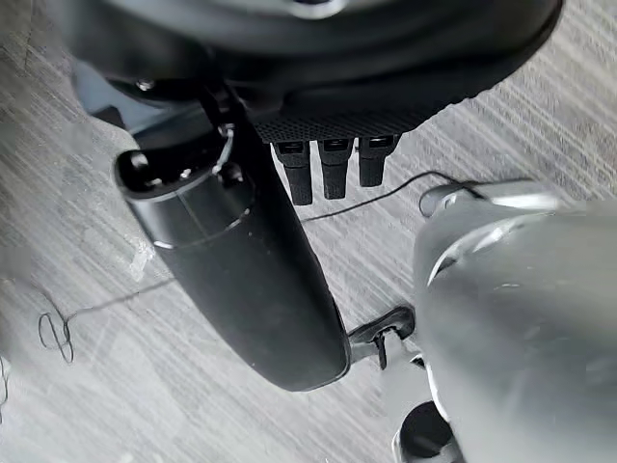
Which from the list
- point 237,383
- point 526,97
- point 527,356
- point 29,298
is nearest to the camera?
point 527,356

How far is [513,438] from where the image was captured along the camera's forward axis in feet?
0.469

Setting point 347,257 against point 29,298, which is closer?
point 347,257

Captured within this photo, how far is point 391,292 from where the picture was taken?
679 mm

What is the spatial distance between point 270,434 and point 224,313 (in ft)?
3.367

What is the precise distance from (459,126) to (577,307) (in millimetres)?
519

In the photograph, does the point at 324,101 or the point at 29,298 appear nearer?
the point at 324,101

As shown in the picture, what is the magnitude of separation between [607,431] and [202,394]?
1.079 metres

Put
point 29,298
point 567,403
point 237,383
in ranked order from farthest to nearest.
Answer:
1. point 29,298
2. point 237,383
3. point 567,403

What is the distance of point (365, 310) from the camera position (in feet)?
2.335

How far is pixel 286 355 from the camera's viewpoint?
0.295 ft

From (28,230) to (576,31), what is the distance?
5.320 feet

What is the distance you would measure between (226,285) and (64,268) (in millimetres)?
1293

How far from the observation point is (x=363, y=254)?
0.674 metres

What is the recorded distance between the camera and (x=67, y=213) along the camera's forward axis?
948mm

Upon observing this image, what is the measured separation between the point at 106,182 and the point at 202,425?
861 mm

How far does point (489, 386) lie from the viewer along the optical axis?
16.9cm

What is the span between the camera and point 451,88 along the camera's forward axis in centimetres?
6.7

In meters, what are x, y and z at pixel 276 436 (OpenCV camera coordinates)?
(-0.100, 0.614, 0.906)

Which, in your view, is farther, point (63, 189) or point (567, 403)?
point (63, 189)

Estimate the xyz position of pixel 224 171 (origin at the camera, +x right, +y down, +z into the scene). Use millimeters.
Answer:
(-17, -14, 59)

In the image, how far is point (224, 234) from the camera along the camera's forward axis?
0.064 m

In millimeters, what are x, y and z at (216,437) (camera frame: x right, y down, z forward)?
(-319, 689, 1011)
